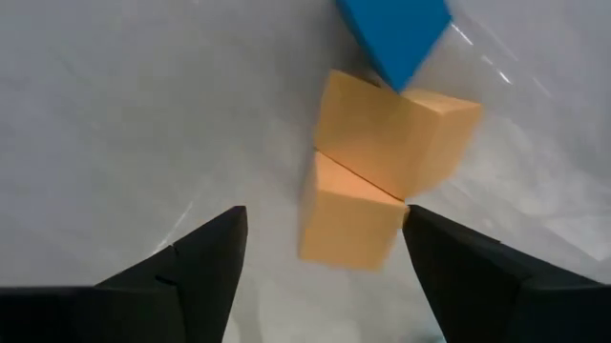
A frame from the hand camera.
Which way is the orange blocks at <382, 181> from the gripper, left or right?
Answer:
right
